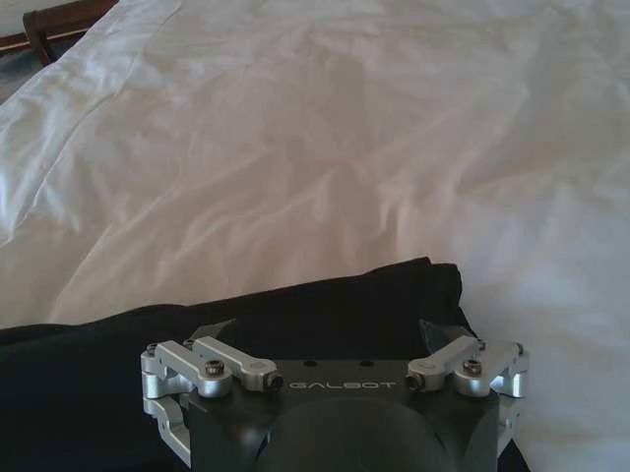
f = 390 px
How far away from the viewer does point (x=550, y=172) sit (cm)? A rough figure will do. 31 cm.
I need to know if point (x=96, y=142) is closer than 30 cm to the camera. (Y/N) N.
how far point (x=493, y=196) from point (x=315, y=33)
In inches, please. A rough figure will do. 16 in.
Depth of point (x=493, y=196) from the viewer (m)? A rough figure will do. 0.30 m.
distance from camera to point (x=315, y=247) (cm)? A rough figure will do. 32 cm.
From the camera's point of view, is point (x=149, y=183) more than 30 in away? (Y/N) N.
